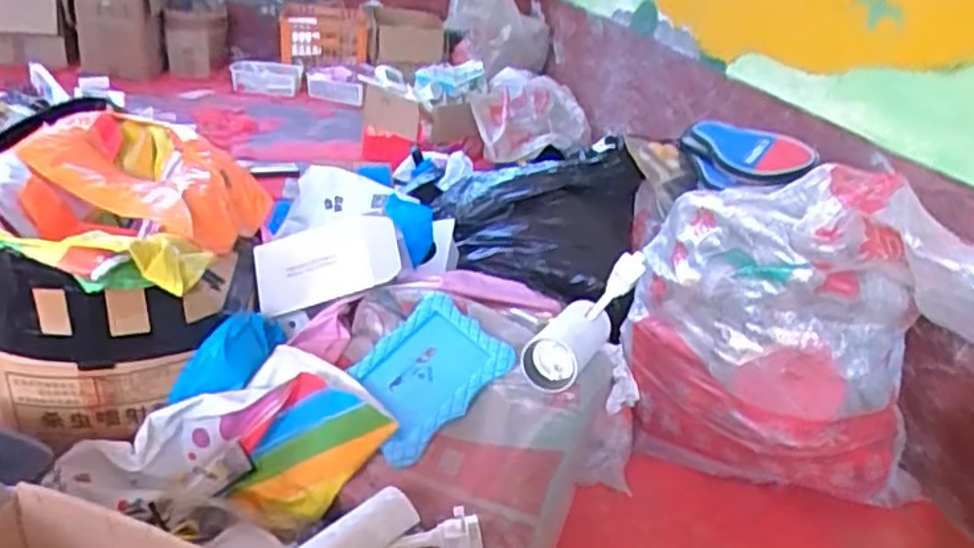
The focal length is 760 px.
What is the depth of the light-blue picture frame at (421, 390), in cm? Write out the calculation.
Endpoints: (382, 457), (503, 340)
True size ~ 23.3 cm
Apparent size = sqrt((503 - 382)**2 + (457 - 340)**2) = 168 px
Distance from the camera = focal length * true size / apparent size = 760 * 23.3 / 168 = 105.4 cm
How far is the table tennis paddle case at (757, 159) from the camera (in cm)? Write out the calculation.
Endpoints: (680, 138), (815, 166)
True size ~ 26.1 cm
Apparent size = sqrt((815 - 680)**2 + (166 - 138)**2) = 138 px
Distance from the camera = focal length * true size / apparent size = 760 * 26.1 / 138 = 143.7 cm
